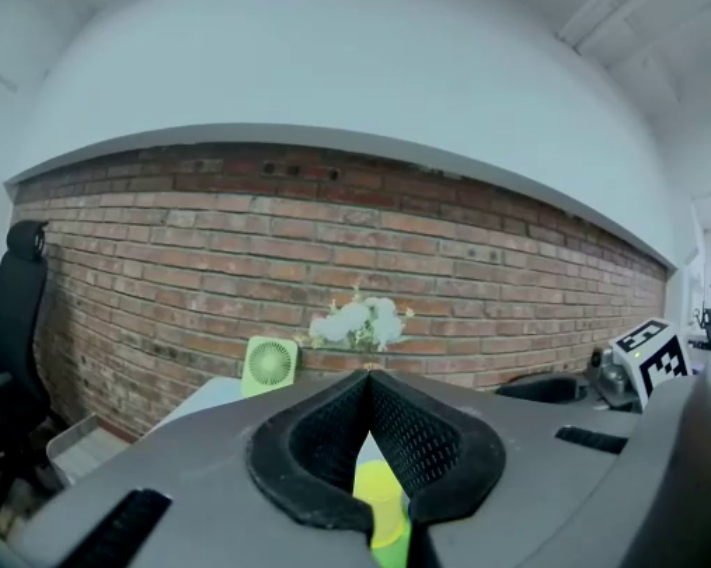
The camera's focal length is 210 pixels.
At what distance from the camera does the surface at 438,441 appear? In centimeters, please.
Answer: 6 cm
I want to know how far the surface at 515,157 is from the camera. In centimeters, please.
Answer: 45 cm
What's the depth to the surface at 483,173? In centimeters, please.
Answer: 50 cm
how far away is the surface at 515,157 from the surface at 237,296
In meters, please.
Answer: 0.88 m
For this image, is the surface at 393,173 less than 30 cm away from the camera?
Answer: No
